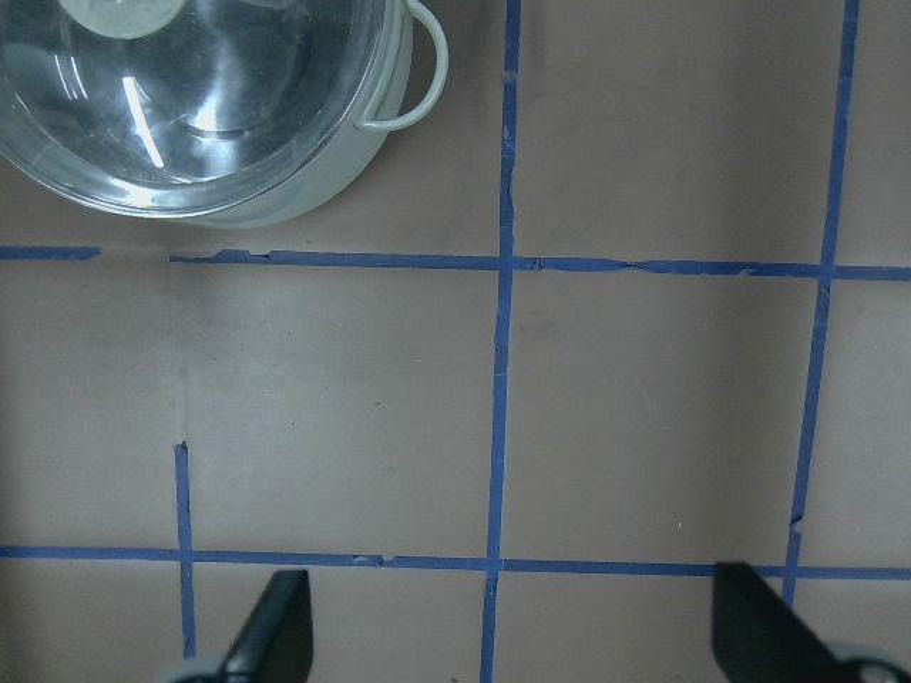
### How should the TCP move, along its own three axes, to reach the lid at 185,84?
left by 0.187 metres / up by 0.198 metres / forward by 0.278 metres

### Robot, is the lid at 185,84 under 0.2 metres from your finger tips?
no

